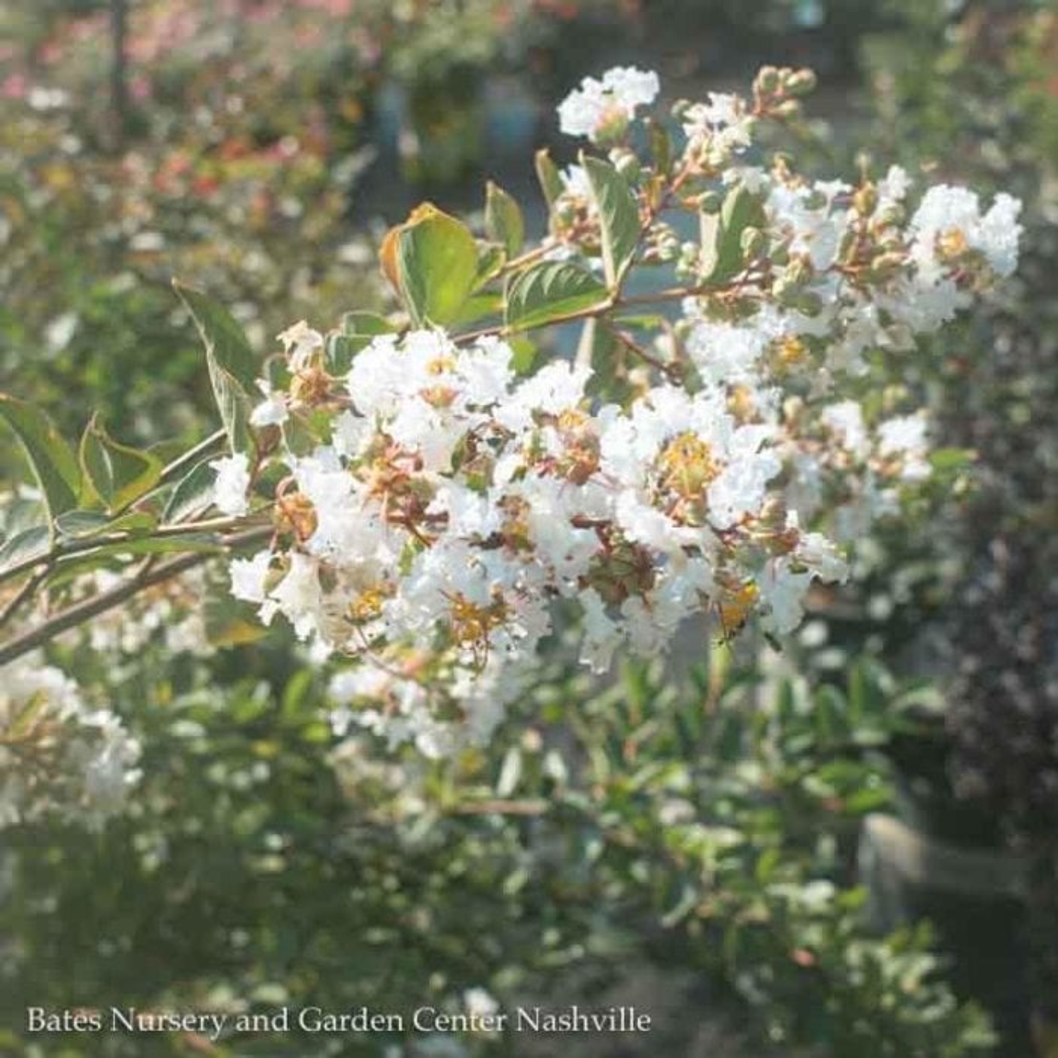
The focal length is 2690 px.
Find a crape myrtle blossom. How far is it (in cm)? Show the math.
Position in the image: (594, 457)
Edges: (298, 632), (1005, 197)
Size in pixels = sqrt((1005 - 298)^2 + (632 - 197)^2) = 830 px
Actual size ≈ 21.6 cm
Distance from the camera = focal length * actual size / size in pixels = 2690 * 21.6 / 830 = 70.0 cm
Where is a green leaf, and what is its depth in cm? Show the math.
Position in the image: (130, 552)
Edges: (49, 576), (212, 540)
Size in pixels = sqrt((212 - 49)^2 + (576 - 540)^2) = 167 px
Actual size ≈ 4.4 cm
Distance from the camera = focal length * actual size / size in pixels = 2690 * 4.4 / 167 = 70.9 cm
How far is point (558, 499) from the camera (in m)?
0.664
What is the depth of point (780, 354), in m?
0.781
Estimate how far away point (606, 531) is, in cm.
67.7
